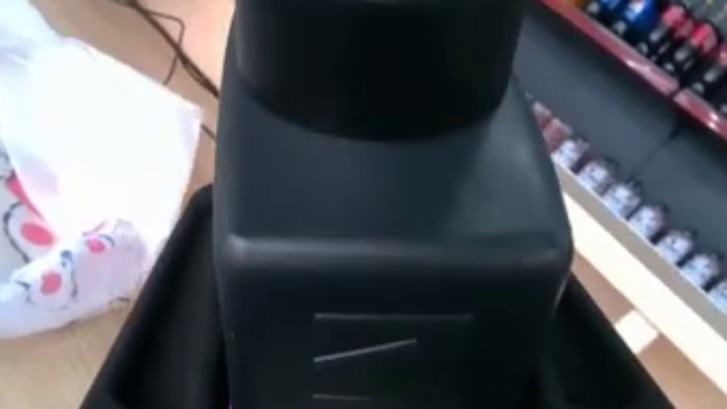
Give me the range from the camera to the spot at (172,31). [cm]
71.5 cm
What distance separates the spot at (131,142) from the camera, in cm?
40.2 cm
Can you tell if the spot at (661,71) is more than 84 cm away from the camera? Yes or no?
yes
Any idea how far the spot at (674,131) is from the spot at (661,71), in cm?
19.2 cm
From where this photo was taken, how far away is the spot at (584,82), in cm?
213.5 cm
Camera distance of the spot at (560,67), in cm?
217.4 cm
